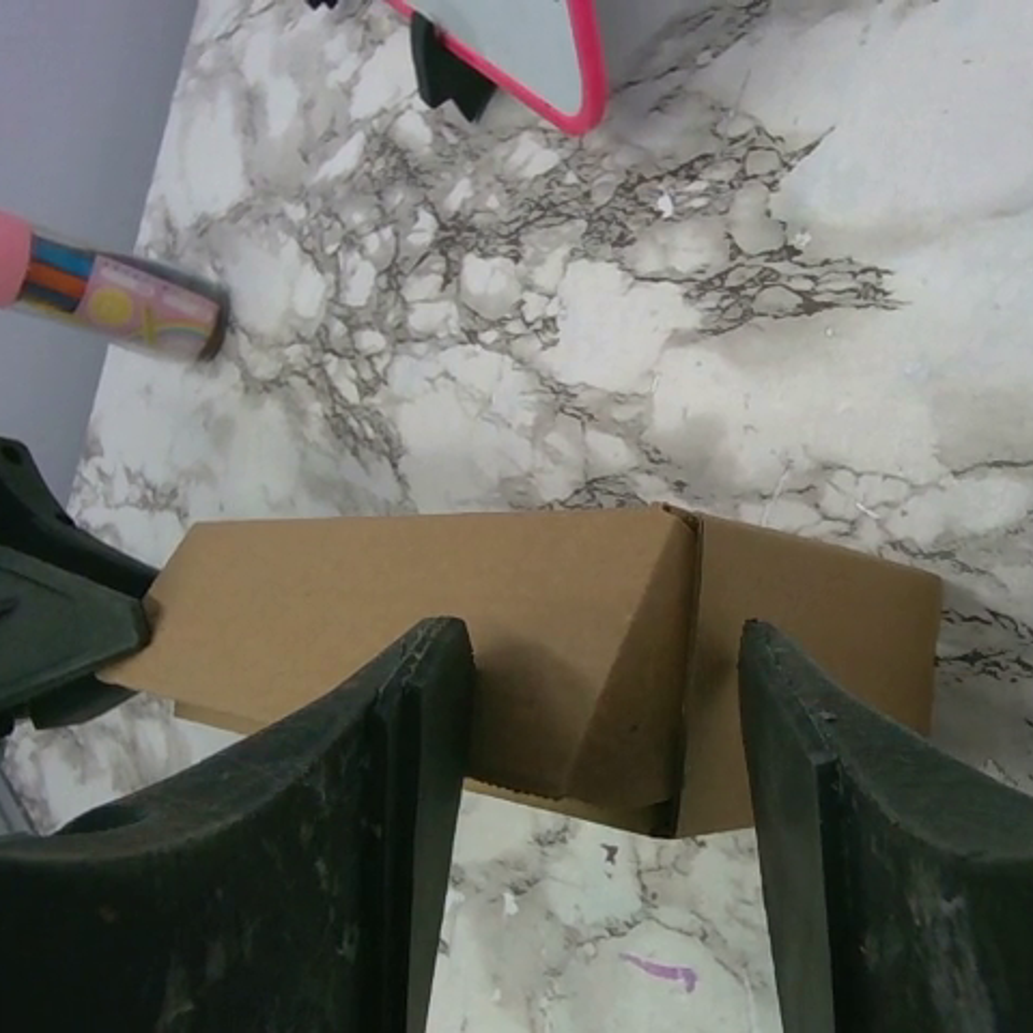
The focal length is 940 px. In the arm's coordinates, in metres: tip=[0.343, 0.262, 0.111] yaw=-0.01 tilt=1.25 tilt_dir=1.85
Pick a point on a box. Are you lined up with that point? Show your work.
Box: at (607, 597)
Where the gripper would land, going straight down: (604, 641)
Offset right in the image ≈ 0.004 m
Offset up in the image ≈ 0.006 m
Image right, in the arm's axes = (cos(yaw), sin(yaw)) = (cos(-0.01), sin(-0.01)) = (1.000, -0.010)
Image up, in the arm's axes = (-sin(yaw), cos(yaw)) = (0.010, 1.000)
Move = offset right × image right + offset up × image up = 0.004 × (1.000, -0.010) + 0.006 × (0.010, 1.000) = (0.004, 0.006) m
Goal = tip + move = (0.343, 0.262) + (0.004, 0.006) = (0.347, 0.268) m
Distance to move = √(0.004² + 0.006²) = 0.007 m
Lined up (within 0.02 m)? 0.007 < 0.02, so yes
